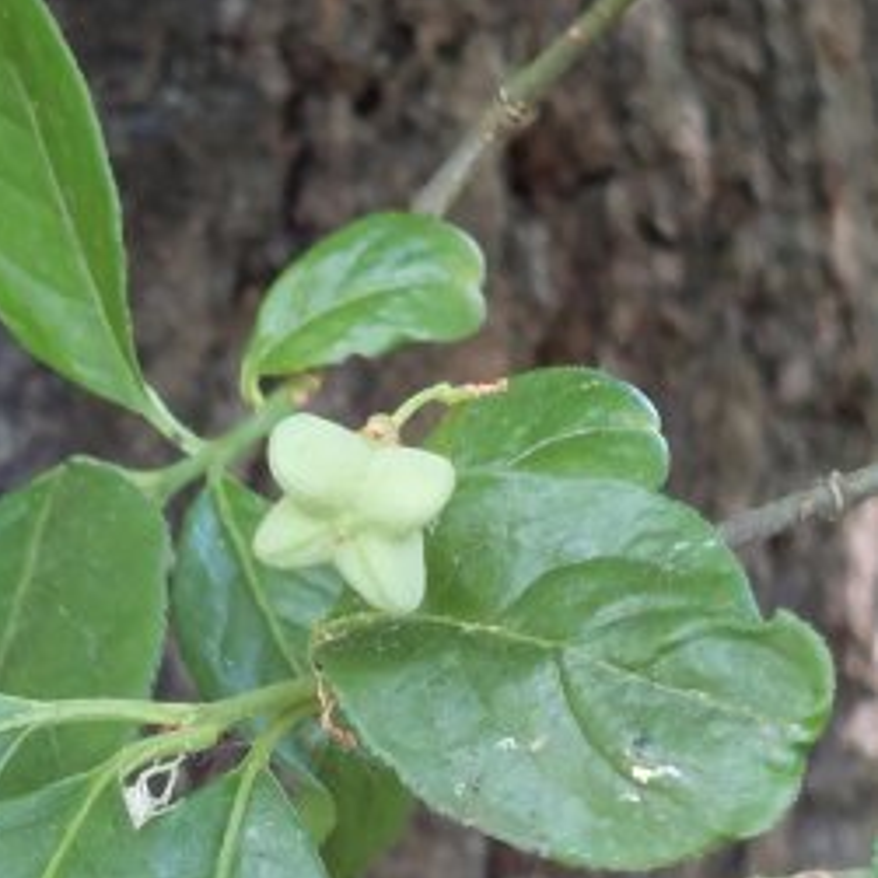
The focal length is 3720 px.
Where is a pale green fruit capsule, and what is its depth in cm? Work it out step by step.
Pixel: (355, 508)
Edge pixels: (271, 442), (421, 564)
Span in the image = √((421 − 271)² + (564 − 442)²) = 193 px
True span ≈ 1.2 cm
Depth = focal length × true span / span in the image = 3720 × 1.2 / 193 = 23.1 cm
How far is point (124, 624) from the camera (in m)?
0.252
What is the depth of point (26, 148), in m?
0.257
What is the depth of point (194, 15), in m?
0.330
